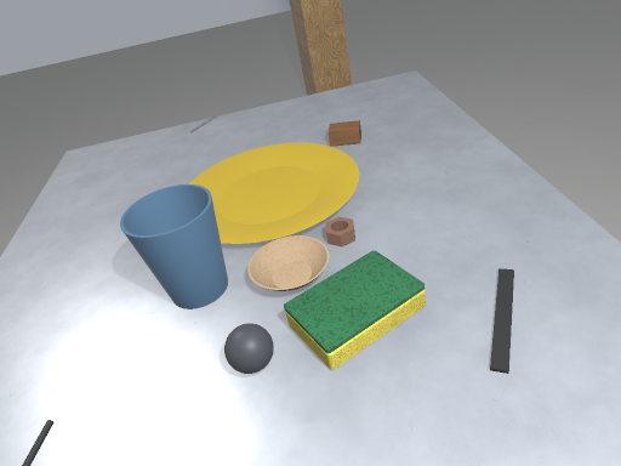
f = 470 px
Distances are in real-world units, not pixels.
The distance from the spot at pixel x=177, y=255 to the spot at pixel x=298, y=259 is 5.5 in.
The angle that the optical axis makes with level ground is 36°.
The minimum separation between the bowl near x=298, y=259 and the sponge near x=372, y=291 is 0.5 in.
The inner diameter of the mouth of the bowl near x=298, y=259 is 3.3 in.
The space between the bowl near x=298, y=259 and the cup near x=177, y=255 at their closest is 1.0 in.
